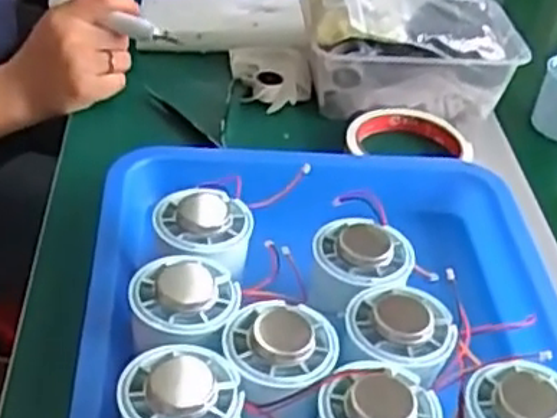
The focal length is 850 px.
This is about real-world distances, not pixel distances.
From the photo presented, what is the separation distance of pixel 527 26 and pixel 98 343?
47.59 inches

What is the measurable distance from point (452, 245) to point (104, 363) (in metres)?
0.282

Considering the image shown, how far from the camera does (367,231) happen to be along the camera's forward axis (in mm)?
477

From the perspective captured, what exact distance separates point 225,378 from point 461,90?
35.2cm

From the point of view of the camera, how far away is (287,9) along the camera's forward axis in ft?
2.411

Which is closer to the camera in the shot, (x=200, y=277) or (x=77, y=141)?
(x=200, y=277)

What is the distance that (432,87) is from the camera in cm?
64.5

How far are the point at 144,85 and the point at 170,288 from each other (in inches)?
10.97

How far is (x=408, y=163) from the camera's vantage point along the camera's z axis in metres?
0.570

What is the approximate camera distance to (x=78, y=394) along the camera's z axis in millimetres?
388

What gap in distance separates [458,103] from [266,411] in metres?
0.352

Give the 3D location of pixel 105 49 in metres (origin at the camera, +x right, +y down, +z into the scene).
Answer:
(-0.130, -0.119, 0.640)

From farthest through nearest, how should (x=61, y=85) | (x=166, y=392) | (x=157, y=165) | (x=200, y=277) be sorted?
(x=61, y=85) → (x=157, y=165) → (x=200, y=277) → (x=166, y=392)

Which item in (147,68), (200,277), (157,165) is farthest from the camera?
(147,68)

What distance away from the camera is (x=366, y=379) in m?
0.385

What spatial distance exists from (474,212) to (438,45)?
12.9 centimetres

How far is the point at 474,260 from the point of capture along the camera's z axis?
0.601 meters

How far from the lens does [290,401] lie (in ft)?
1.272

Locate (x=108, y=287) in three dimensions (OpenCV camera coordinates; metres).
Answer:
(-0.090, 0.042, 0.448)

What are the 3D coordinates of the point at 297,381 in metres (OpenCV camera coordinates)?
(0.009, 0.079, 0.387)

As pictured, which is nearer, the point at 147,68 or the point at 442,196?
the point at 442,196

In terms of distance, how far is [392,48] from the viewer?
622mm

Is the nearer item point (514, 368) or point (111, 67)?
point (514, 368)
